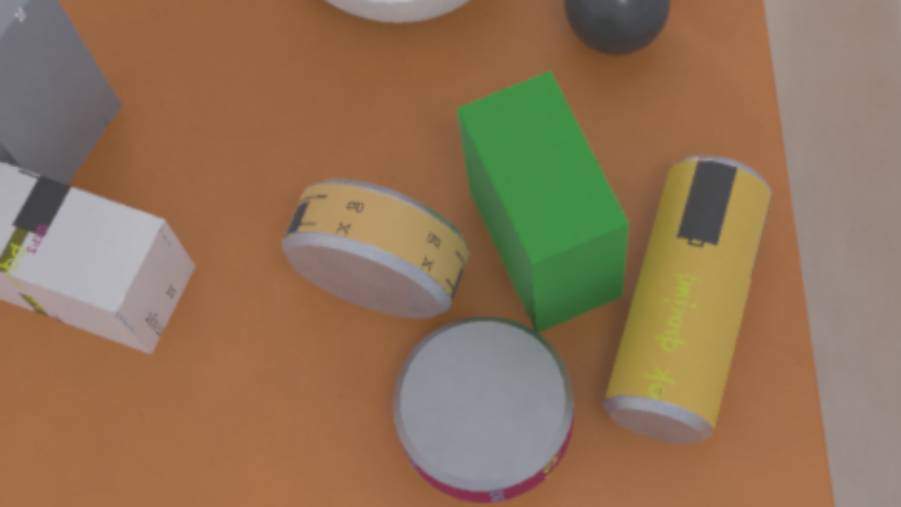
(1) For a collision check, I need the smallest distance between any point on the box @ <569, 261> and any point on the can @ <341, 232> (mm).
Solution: roughly 17 mm
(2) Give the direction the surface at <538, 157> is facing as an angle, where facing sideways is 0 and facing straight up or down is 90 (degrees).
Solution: roughly 90 deg
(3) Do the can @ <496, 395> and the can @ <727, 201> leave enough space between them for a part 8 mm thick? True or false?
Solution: true
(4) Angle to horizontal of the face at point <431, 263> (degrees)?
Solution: roughly 52 deg
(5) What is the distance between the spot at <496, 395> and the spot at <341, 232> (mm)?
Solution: roughly 105 mm
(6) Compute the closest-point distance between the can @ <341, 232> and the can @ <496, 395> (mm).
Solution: roughly 7 mm
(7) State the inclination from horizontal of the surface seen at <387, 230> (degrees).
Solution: roughly 16 deg
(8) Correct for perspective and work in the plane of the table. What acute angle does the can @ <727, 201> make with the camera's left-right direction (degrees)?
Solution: roughly 73 deg
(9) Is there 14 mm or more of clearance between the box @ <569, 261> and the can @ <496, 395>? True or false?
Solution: false
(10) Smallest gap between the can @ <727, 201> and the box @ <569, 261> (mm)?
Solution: roughly 7 mm
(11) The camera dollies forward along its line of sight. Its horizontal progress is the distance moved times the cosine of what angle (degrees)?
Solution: roughly 68 deg
